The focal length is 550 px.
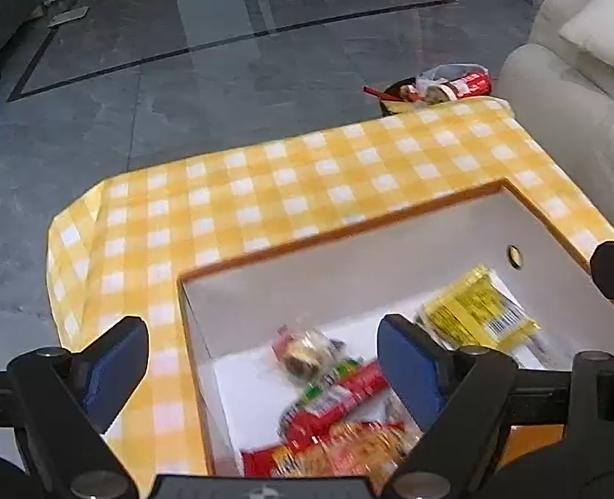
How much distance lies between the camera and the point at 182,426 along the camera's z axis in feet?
1.459

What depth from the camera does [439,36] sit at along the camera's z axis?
2.015m

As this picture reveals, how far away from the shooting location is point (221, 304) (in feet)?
1.475

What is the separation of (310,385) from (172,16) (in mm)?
2637

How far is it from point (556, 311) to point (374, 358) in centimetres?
16.1

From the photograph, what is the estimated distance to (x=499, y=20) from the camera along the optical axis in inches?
81.94

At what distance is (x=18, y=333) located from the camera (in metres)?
1.094

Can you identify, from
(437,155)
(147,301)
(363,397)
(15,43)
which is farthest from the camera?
(15,43)

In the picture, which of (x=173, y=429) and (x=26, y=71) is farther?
(x=26, y=71)

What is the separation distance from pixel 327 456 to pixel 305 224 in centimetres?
32.9

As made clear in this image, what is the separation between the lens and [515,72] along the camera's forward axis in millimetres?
957

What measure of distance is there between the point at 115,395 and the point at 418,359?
67 mm

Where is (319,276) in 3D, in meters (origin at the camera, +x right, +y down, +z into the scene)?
(0.011, 0.023, 0.462)

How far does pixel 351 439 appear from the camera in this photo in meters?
0.341

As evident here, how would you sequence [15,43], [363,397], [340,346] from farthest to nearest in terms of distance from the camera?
[15,43] → [340,346] → [363,397]

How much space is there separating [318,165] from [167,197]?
0.657 feet

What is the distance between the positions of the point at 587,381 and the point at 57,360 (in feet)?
0.319

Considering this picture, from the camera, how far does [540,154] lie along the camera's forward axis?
0.670m

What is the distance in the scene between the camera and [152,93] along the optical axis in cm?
192.7

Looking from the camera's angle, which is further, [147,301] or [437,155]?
[437,155]

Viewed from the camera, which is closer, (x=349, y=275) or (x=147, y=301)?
(x=349, y=275)

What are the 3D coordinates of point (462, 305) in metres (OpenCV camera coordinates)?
(0.124, 0.046, 0.425)

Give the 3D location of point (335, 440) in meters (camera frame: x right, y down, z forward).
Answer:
(0.020, 0.125, 0.345)
